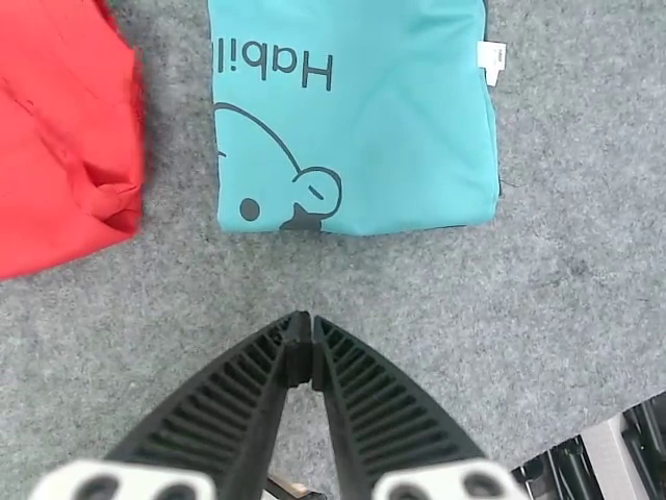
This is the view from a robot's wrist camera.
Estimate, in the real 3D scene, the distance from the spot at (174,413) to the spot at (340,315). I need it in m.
0.190 m
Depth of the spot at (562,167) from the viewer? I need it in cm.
31.2 cm
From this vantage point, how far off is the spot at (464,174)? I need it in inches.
9.5 in
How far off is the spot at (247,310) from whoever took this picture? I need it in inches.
10.5 in
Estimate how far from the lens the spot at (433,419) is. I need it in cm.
9.3 cm
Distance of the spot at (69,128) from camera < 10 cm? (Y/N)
N
